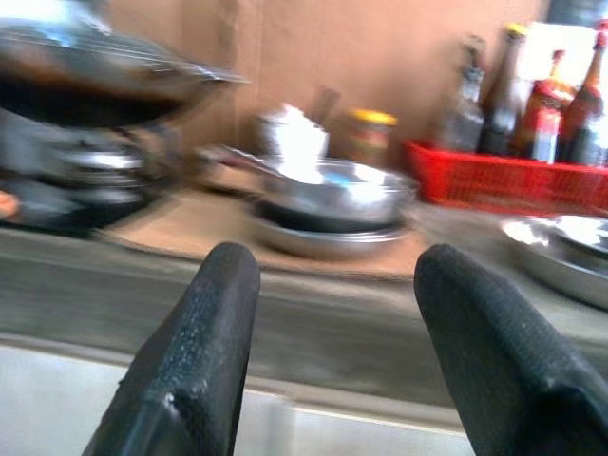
Let me know how far beyond point (278,232) point (441,139) sits along the viewing direction.
[A] 283 millimetres
[B] 495 millimetres
A

Judging from the image, how far is point (441,139) from point (298,429)?
[A] 250 millimetres
[B] 909 millimetres
[C] 477 millimetres
[D] 1734 millimetres
C

Of point (298,429) and point (512,63), is the latter farther from the camera?
[A] Yes
[B] No
A

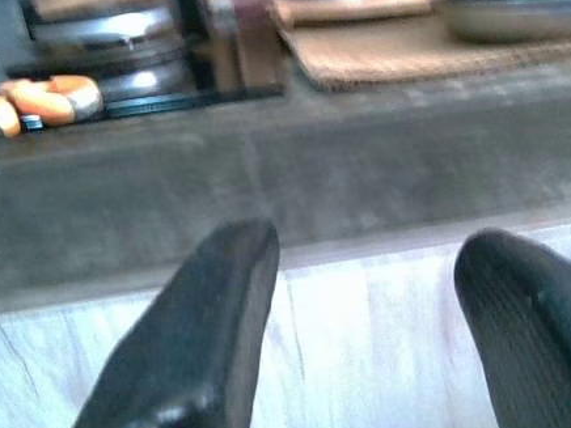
Let me know how far beyond point (93,111) point (287,18) sits along the viewing direction.
[A] 333 millimetres
[B] 186 millimetres
[C] 595 millimetres
B

Judging from the image, how far is point (79,111) from point (372,67)?
[A] 164 millimetres
[B] 265 millimetres
[C] 101 millimetres
[D] 62 millimetres
A

Of point (335,392) and point (79,111), is the latter farther from the camera?
[A] Yes
[B] No
B

